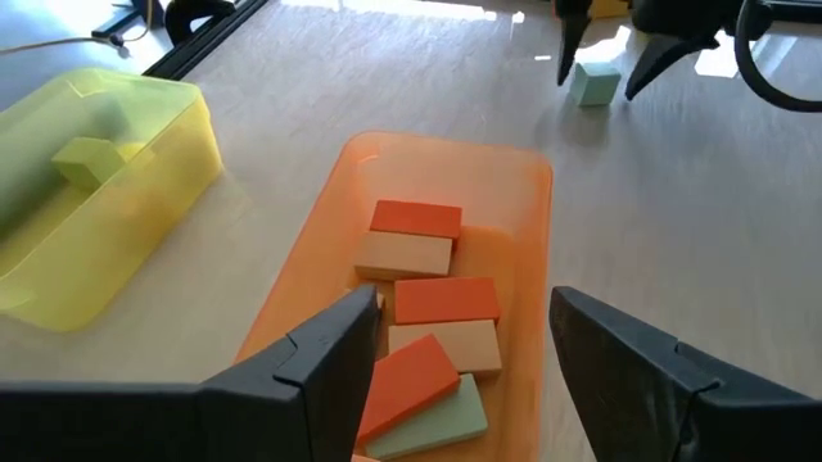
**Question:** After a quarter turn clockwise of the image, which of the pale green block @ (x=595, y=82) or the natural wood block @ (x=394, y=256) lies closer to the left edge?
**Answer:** the natural wood block

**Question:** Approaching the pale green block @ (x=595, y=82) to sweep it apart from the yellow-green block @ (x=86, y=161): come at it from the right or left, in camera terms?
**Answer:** left

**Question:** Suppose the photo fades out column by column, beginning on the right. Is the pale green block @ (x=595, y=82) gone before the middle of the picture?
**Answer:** yes

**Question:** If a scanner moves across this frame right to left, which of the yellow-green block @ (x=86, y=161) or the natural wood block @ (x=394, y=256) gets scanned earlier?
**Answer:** the natural wood block

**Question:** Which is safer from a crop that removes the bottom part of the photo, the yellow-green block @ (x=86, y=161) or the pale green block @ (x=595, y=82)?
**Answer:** the pale green block

